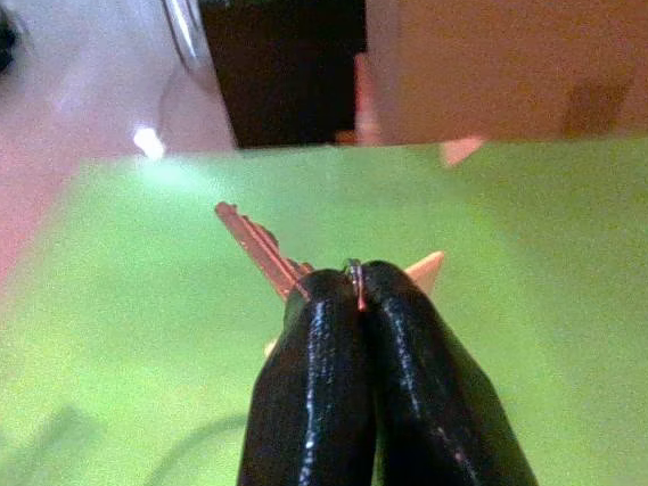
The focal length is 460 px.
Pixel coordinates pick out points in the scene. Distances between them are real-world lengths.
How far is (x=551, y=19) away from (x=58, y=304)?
42.9 centimetres

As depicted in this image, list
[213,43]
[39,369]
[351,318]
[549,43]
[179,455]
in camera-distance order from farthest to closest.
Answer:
[213,43], [549,43], [39,369], [179,455], [351,318]

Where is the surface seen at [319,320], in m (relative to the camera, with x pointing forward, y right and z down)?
(0.070, -0.001, 0.012)

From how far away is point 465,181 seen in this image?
0.374 m

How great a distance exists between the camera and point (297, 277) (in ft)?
0.363

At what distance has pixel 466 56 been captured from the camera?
0.367m

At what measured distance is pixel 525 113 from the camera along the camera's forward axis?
1.330ft

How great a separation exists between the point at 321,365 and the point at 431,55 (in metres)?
0.356

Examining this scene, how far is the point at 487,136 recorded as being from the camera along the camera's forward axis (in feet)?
1.356

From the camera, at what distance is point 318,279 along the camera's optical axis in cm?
8.6

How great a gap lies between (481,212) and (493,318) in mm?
96

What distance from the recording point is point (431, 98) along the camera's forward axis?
15.53 inches

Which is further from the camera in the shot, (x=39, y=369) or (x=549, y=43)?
(x=549, y=43)

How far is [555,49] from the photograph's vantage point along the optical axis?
363mm

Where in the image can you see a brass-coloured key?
(255, 246)

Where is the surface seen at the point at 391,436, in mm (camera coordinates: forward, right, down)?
(62, 9, 26)

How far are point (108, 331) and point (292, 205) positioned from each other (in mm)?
167

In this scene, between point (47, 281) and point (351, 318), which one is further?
point (47, 281)
